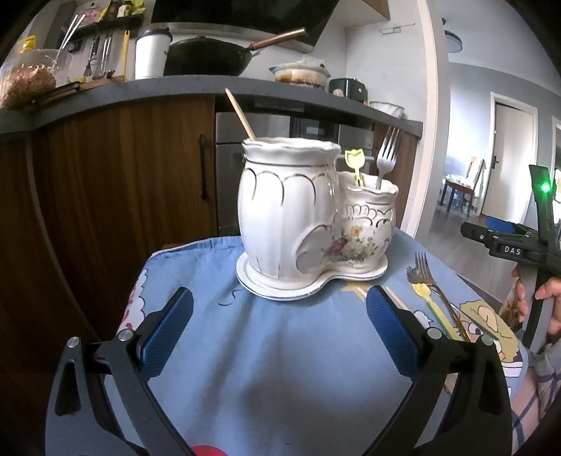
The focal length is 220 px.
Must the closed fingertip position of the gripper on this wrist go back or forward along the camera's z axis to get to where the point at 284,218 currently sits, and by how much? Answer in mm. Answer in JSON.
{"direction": "forward", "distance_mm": 31}

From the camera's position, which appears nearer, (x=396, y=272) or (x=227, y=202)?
(x=396, y=272)

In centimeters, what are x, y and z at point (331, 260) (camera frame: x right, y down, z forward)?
(5.4, 3.1, 21.3)

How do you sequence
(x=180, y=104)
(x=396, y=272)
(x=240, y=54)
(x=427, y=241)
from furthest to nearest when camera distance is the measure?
(x=427, y=241) > (x=240, y=54) > (x=180, y=104) > (x=396, y=272)

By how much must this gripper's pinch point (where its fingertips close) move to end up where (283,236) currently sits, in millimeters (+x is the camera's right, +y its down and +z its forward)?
(5, -30, 37)

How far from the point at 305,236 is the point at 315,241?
13 mm

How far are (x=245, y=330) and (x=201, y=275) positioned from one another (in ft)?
0.290

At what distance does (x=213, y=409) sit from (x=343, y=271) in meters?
0.187

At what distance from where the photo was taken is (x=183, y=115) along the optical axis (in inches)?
15.35

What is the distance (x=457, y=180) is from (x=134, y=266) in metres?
3.721

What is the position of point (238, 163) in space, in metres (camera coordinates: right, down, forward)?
(-0.097, -0.164, 0.508)

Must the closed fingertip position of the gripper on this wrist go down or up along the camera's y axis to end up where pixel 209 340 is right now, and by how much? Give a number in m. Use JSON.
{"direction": "down", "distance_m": 0.057}

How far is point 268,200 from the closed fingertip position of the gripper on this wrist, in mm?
64

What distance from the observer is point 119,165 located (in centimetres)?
35.5

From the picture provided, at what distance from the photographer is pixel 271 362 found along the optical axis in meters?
0.147

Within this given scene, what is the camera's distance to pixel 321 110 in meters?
0.635

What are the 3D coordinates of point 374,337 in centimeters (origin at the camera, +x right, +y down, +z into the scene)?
(9.1, 10.1, 16.9)

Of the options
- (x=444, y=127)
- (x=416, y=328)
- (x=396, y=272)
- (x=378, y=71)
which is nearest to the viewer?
(x=416, y=328)

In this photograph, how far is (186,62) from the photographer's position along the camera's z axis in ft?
1.526

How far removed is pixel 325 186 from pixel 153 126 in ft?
1.329

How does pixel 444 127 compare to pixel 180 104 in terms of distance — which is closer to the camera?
pixel 180 104

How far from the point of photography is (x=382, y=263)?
0.244 metres

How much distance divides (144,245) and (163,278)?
31.2 centimetres

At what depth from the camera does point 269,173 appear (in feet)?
0.515

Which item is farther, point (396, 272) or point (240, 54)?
point (240, 54)

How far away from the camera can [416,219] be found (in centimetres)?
102.9

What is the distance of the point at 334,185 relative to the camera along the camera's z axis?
0.565 ft
